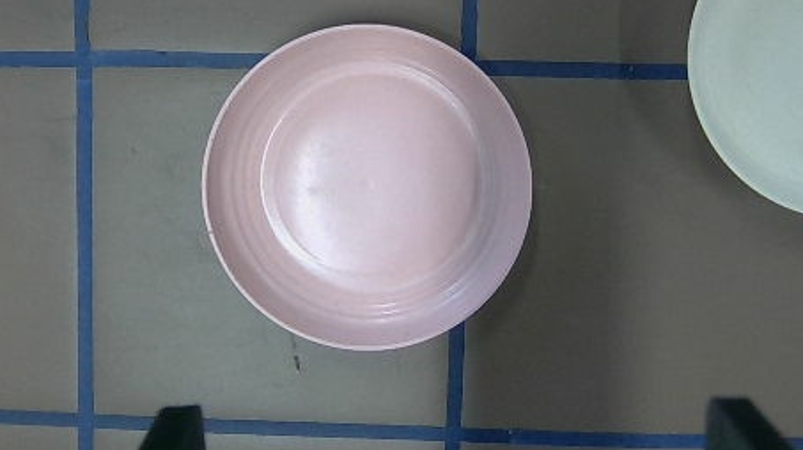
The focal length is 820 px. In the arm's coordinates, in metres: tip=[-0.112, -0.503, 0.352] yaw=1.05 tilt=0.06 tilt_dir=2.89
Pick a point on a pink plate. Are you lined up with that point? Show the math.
Pink plate: pixel (367, 165)
Going straight down, the gripper lands at: (420, 186)
Error right in the image: about -0.033 m
Error up in the image: about 0.013 m
Image right, in the arm's axes = (cos(yaw), sin(yaw)) = (cos(1.05), sin(1.05)) = (0.498, 0.867)
Image up, in the arm's axes = (-sin(yaw), cos(yaw)) = (-0.867, 0.498)
Move = error right * image right + error up * image up = -0.033 * (0.498, 0.867) + 0.013 * (-0.867, 0.498) = (-0.028, -0.022) m
Goal = tip + move = (-0.112, -0.503) + (-0.028, -0.022) = (-0.140, -0.525) m
Distance to move = sqrt((-0.028)^2 + (-0.022)^2) = 0.036 m
Lined up (within 0.02 m)? 0.036 >= 0.02, so no
